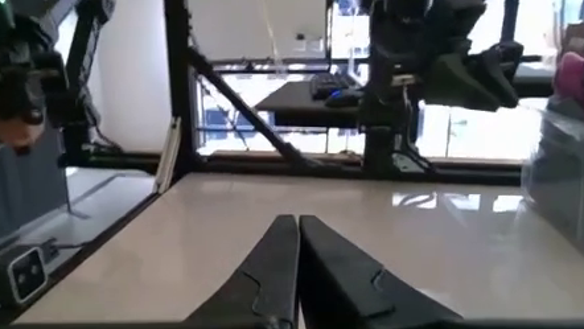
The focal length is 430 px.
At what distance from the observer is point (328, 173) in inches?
30.70

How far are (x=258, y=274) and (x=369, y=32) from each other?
544mm

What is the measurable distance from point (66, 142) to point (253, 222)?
1.533 ft

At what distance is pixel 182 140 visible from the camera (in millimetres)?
788

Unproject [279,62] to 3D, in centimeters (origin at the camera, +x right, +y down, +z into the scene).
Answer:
(-9.1, -68.9, 289.3)

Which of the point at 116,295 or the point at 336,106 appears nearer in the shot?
the point at 116,295

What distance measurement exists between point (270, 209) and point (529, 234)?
34.3 centimetres

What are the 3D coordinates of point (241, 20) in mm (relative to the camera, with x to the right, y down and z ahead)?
(-355, -994, 2922)

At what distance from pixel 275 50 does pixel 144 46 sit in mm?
1007

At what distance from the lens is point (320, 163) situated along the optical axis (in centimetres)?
78.8

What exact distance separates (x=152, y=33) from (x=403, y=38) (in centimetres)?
285.8

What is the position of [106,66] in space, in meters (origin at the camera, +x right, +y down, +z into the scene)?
(-1.461, -0.768, 3.243)

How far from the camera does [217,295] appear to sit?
0.066 m

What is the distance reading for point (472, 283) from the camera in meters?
0.461

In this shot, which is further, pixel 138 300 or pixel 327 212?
pixel 327 212

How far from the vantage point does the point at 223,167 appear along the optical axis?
0.802m

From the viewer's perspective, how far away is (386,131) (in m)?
0.758

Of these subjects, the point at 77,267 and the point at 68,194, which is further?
the point at 68,194

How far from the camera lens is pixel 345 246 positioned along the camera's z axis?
87mm

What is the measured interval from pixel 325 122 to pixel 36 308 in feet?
2.605

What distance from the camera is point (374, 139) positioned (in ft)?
2.513

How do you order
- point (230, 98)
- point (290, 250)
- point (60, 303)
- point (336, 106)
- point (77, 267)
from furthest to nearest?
point (336, 106), point (230, 98), point (77, 267), point (60, 303), point (290, 250)

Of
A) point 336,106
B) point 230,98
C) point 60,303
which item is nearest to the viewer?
point 60,303
